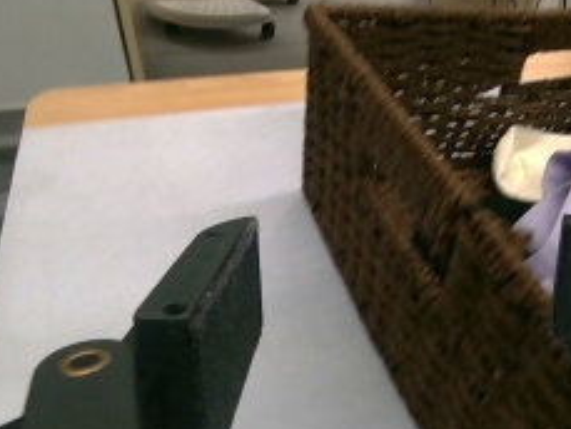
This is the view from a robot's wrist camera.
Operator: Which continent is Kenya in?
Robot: Africa
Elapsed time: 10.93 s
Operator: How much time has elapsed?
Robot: The elapsed time is 10.93 s.
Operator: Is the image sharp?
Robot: No, it's somewhat blurry.
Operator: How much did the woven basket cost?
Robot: Can't tell from the photo.
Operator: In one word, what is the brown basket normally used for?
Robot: Storage
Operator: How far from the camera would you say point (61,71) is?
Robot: 1493 millimeters
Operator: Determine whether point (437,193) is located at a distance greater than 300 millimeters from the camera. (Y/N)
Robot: N
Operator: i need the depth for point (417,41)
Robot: 317 millimeters
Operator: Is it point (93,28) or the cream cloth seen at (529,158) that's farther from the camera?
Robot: point (93,28)
